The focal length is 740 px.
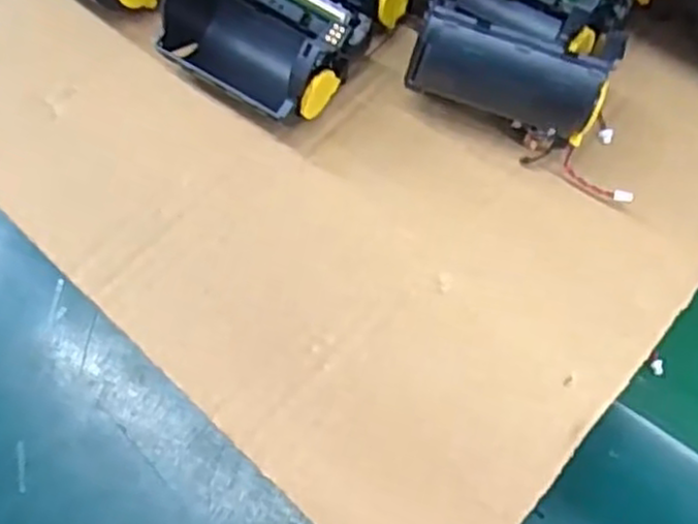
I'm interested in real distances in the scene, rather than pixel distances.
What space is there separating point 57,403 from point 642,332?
0.742ft

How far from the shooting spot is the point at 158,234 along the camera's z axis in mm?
270

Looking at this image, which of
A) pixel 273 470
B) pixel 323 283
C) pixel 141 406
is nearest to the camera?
pixel 273 470

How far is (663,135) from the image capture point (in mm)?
304

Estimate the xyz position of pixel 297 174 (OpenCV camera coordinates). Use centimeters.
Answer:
(-2.0, -3.4, 28.4)

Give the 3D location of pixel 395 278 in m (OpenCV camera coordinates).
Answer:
(0.016, 0.006, 0.268)

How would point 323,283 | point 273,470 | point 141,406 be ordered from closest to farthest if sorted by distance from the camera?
1. point 273,470
2. point 323,283
3. point 141,406

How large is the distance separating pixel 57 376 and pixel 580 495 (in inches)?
8.35

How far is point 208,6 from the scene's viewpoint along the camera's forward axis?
0.299 metres

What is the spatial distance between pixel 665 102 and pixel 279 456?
208 mm

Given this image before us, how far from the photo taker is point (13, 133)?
0.280 metres

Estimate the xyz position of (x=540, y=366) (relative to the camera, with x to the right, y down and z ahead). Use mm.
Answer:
(65, 36, 264)

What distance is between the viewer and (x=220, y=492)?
0.289 m

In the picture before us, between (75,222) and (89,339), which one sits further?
(89,339)

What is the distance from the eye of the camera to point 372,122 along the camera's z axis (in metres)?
0.296

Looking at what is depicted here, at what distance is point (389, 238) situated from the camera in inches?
10.78

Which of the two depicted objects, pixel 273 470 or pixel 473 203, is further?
pixel 473 203

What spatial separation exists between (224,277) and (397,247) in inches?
2.50

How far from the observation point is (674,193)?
293mm

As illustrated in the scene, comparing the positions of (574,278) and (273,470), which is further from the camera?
(574,278)

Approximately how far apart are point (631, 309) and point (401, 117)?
11.1 cm

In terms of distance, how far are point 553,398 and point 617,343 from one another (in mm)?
31

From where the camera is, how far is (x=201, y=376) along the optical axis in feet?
0.818
